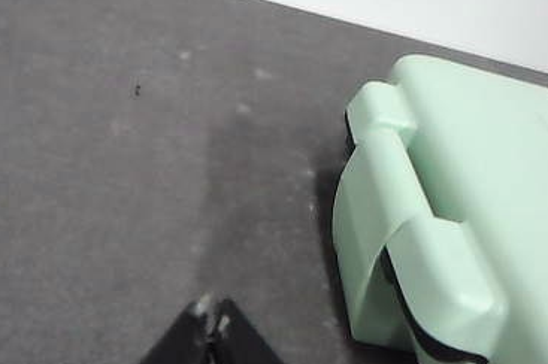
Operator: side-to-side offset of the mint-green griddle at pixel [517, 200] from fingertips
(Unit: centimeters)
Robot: 12.1 cm to the right, approximately.
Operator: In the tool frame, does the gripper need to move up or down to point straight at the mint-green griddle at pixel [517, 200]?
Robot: The gripper should go down.
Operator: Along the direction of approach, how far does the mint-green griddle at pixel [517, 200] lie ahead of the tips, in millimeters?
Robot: Close to 144 mm.
